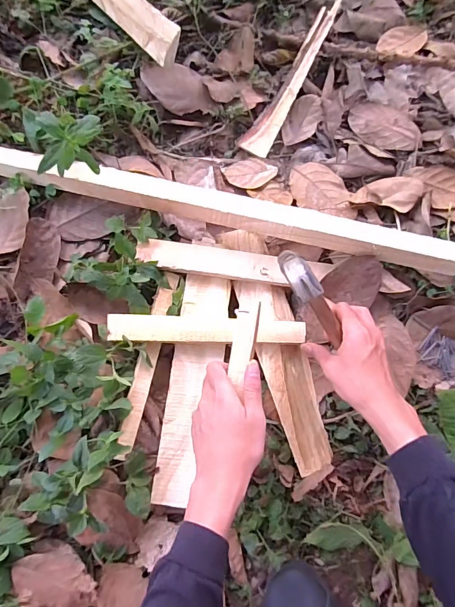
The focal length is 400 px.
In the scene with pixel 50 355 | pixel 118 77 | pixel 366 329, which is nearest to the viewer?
pixel 366 329

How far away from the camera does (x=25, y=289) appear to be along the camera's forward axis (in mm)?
565

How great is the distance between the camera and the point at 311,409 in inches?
21.78

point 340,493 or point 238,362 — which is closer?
point 238,362

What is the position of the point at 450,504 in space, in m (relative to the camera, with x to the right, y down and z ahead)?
(0.196, 0.176, 0.350)

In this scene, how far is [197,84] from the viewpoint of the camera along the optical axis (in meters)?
0.62

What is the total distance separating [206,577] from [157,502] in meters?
0.18

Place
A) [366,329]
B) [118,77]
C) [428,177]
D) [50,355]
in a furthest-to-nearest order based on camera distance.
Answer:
[428,177]
[118,77]
[50,355]
[366,329]

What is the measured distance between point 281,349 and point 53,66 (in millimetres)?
531

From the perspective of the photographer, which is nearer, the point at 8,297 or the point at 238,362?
the point at 238,362

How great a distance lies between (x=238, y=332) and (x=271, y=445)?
0.18 metres

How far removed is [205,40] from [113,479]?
0.66 meters

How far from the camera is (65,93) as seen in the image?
598 millimetres

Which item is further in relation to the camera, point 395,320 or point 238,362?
point 395,320

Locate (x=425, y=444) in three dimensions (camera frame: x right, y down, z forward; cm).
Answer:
(19.4, 13.8, 39.0)

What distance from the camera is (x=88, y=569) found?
0.51m

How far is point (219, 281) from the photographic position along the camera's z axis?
570 millimetres

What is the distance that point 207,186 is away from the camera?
0.62 m

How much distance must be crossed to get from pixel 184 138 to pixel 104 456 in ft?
1.55

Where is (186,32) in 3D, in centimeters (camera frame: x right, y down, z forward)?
(-6.4, -43.4, 63.9)

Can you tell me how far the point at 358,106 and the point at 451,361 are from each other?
0.43m

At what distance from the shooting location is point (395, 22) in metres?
0.67

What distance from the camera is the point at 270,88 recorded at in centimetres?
63.8
